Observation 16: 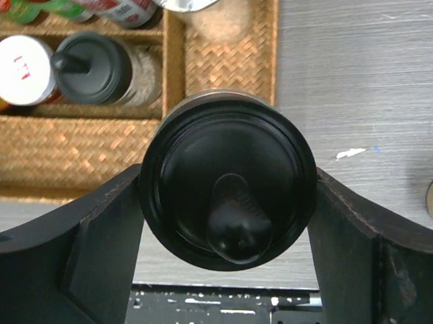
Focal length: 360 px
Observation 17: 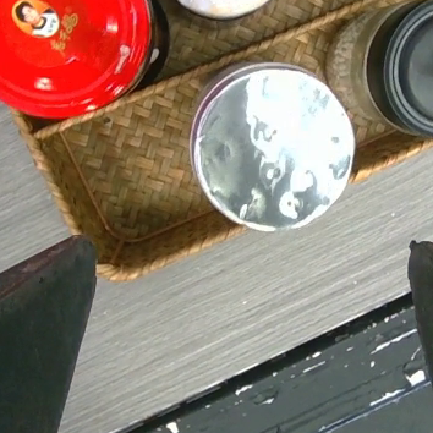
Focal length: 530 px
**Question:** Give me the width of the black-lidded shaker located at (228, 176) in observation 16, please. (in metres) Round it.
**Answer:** Approx. 0.06 meters.

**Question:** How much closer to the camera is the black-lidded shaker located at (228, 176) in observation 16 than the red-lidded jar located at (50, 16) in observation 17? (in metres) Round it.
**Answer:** 0.06 meters.

